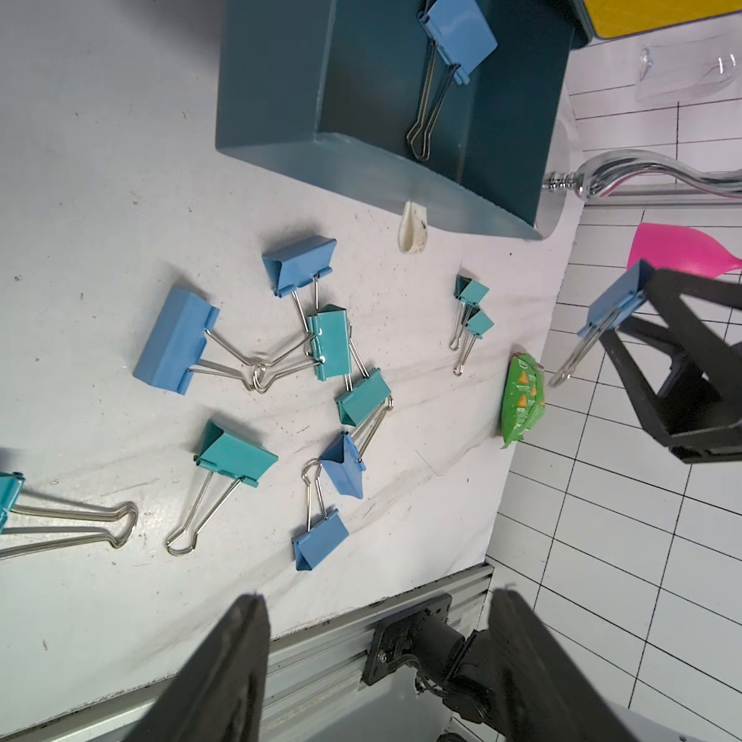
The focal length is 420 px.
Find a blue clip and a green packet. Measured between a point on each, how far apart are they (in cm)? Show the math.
Blue clip: at (341, 459), depth ≈ 36.6 cm
Green packet: at (522, 410), depth ≈ 65.3 cm
Gap across the image ≈ 26.6 cm
Depth gap = 65.3 - 36.6 = 28.7 cm
Distance = √(gap across the image² + depth gap²) = √(26.6² + 28.7²) = 39.1 cm
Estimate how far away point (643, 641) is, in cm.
67.7
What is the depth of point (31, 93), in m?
0.170
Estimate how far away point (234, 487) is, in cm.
28.0
